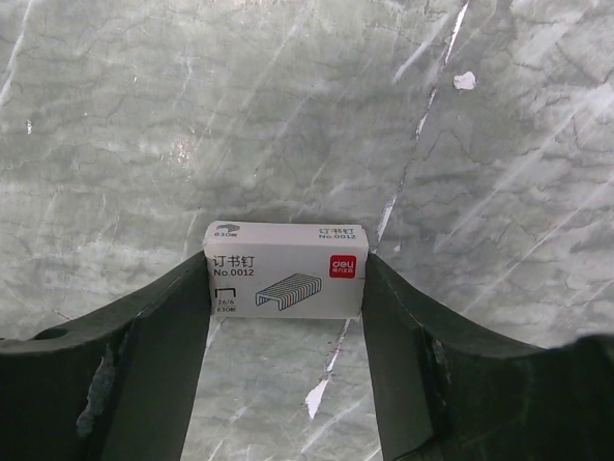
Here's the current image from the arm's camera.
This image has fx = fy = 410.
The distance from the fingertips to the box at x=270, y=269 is 16 mm.
